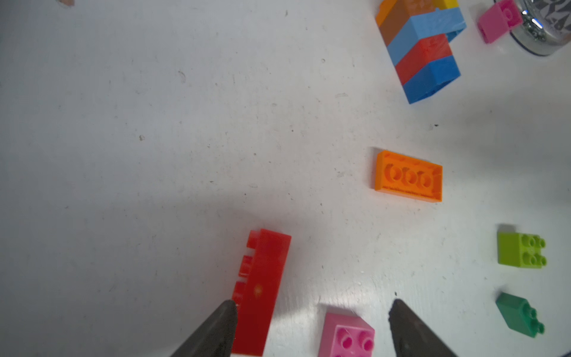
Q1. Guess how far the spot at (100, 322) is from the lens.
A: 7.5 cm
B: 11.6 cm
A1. B

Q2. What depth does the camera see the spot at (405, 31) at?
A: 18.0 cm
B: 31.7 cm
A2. A

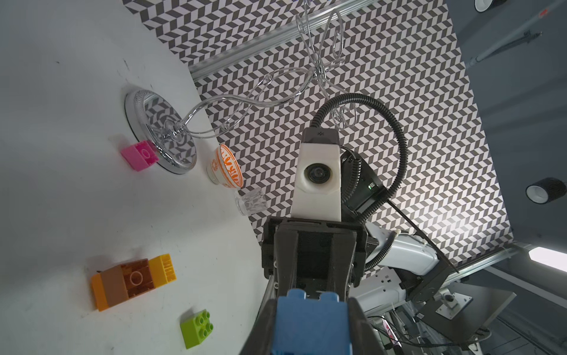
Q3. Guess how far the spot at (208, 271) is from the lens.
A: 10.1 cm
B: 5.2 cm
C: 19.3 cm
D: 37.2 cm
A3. D

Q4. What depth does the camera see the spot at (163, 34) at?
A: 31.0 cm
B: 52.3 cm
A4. B

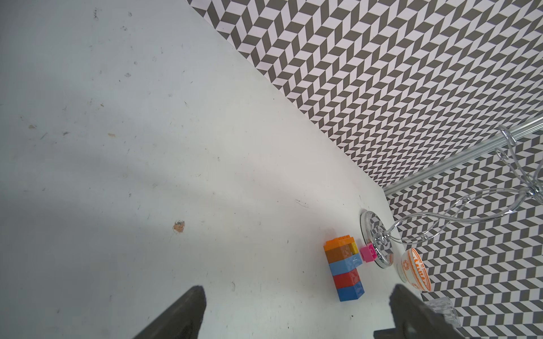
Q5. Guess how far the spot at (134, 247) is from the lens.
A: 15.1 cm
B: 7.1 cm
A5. A

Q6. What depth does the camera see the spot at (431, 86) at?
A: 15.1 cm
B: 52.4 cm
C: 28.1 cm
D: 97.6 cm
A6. B

